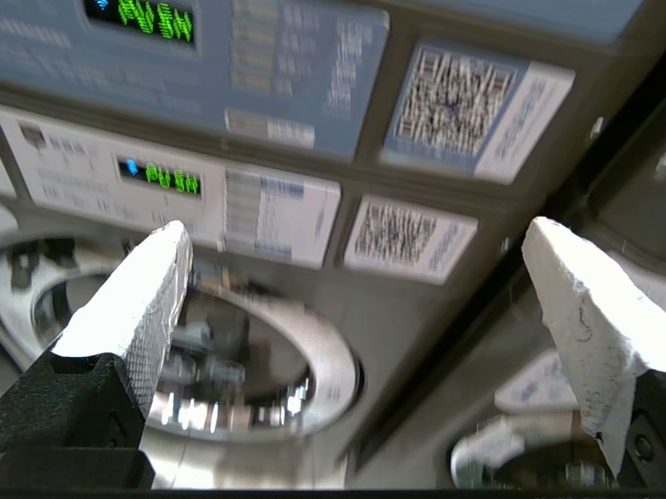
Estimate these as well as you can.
Give the depth of point <135, 213> relative to the camera. No need to be exact.

Roughly 41 cm

How far is point <374, 275> from me, looking through this camera? No need to be exact.

Roughly 45 cm

From where this photo was taken, how far away is point <473, 136>? No need to be exact.

Roughly 32 cm

distance from point <47, 135> to point <374, 275>? No need to be exact.

Roughly 31 cm

